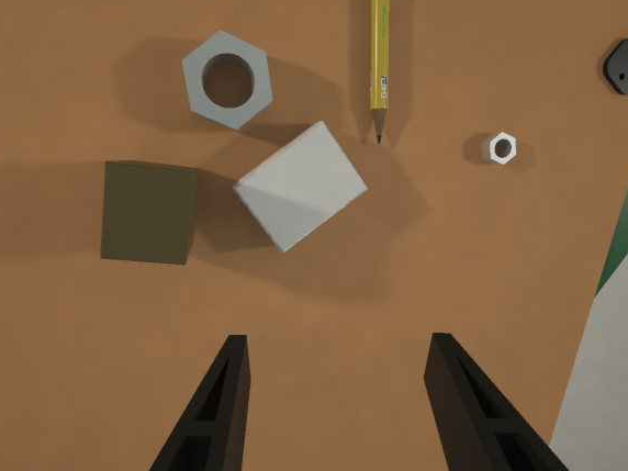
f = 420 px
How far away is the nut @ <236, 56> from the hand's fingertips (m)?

The distance separating the nut @ <236, 56> from the fingertips is 0.148 m.

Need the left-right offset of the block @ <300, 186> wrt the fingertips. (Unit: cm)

Taken left-right from the claw, the block @ <300, 186> is located 1.0 cm left.

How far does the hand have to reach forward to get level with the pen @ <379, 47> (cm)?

Moving straight along its axis, the tool tip reaches the level of the pen @ <379, 47> after 15.2 cm.

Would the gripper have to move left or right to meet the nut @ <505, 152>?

Horizontally, the nut @ <505, 152> is offset from the gripper to the right.

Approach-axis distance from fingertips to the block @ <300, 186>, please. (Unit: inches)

To be level with the block @ <300, 186>, the gripper must still advance 4.3 in.

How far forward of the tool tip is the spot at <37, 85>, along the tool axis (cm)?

The forward distance from the fingertips along the gripper's pointing direction to the spot at <37, 85> is 12.6 cm.

